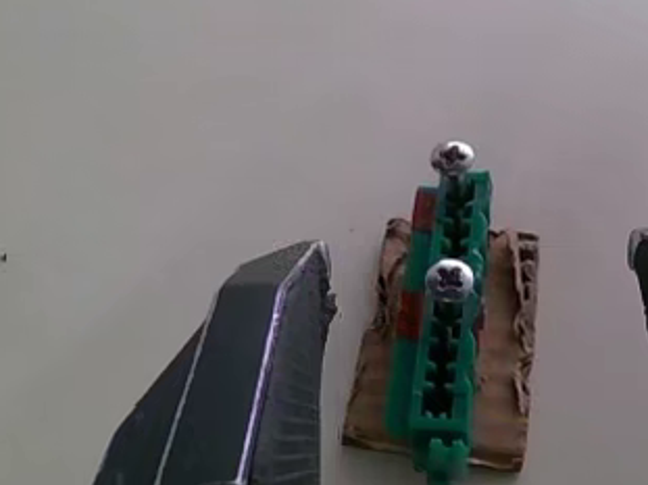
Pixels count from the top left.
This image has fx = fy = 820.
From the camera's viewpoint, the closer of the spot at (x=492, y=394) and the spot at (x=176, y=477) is the spot at (x=176, y=477).
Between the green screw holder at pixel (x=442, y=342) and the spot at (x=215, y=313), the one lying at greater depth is the green screw holder at pixel (x=442, y=342).
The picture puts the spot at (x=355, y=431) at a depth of 12.0 centimetres.
